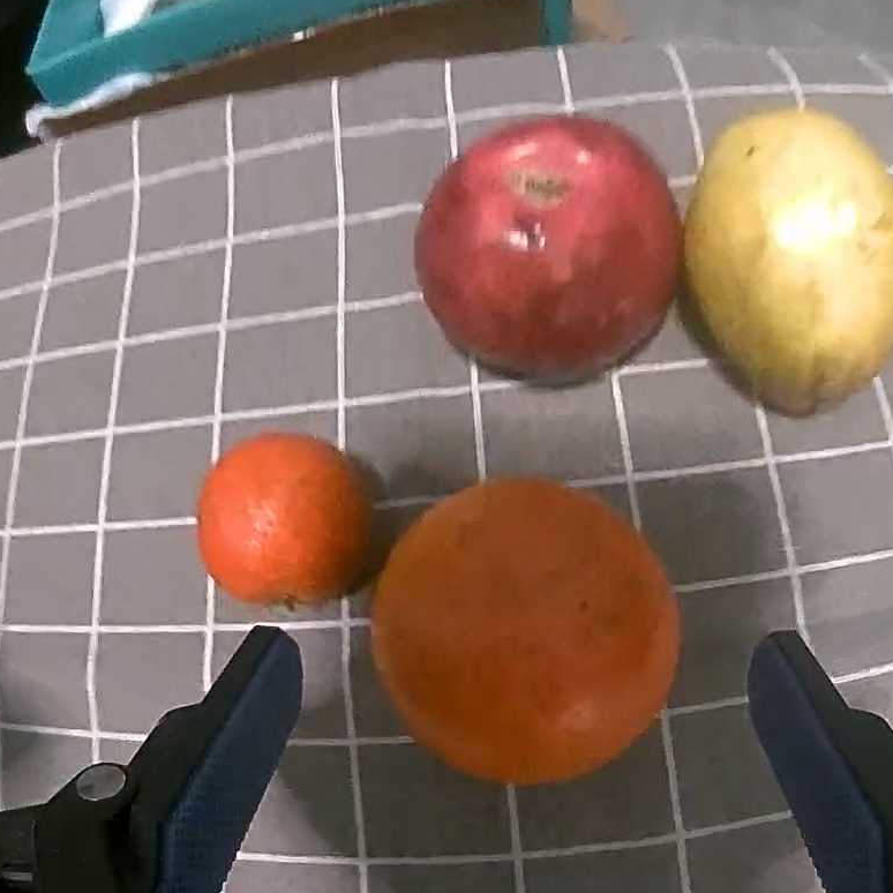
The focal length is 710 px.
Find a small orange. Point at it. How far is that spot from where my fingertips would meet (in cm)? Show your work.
Where the fingertips would meet: pixel (532, 656), depth: about 12.9 cm
Small orange: pixel (283, 507), depth: about 15.3 cm
Forward = object depth - fingertip depth = 15.3 - 12.9 = 2.4 cm
Right of the fingertips: about -5.6 cm
Down from the fingertips: about -2.6 cm
Straight-line distance = sqrt(forward^2 + right^2 + down^2) = sqrt(2.4^2 + (-5.6)^2 + (-2.6)^2) = 6.6 cm
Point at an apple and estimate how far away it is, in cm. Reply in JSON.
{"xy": [546, 241], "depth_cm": 15.5}
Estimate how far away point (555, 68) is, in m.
0.222
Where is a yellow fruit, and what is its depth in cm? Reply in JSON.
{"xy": [796, 225], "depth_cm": 15.2}
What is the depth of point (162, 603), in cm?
18.4
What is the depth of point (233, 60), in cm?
35.3
